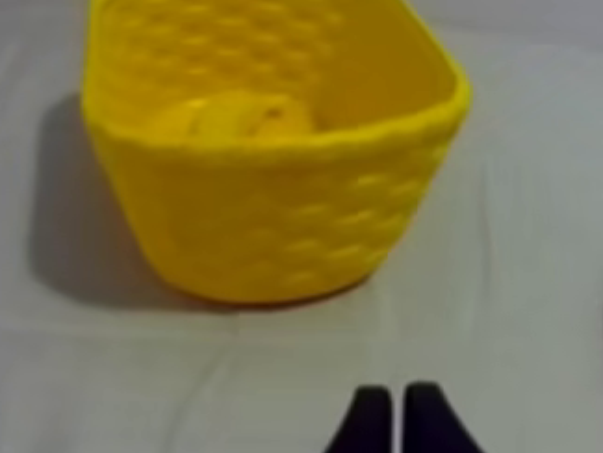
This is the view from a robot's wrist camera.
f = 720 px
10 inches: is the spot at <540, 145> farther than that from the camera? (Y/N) Y
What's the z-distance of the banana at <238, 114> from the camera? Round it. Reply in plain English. The range from the camera to the banana at <238, 114> is 21 inches.
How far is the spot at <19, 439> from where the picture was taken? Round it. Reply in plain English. The spot at <19, 439> lies at roughly 12 inches from the camera.
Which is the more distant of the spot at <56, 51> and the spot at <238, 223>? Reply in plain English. Checking the spot at <56, 51> against the spot at <238, 223>, the farther from the camera turns out to be the spot at <56, 51>.
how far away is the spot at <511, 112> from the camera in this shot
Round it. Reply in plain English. The distance between the lens and the spot at <511, 112> is 24 inches.
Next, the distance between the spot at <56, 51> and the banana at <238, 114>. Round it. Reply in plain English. As the crow flies, the spot at <56, 51> to the banana at <238, 114> is 9 inches.
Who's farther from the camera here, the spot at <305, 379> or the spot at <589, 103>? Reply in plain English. Comparing the spot at <589, 103> and the spot at <305, 379>, the more distant object is the spot at <589, 103>.
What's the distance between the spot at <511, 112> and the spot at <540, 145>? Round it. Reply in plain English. The distance separating the spot at <511, 112> and the spot at <540, 145> is roughly 2 inches.
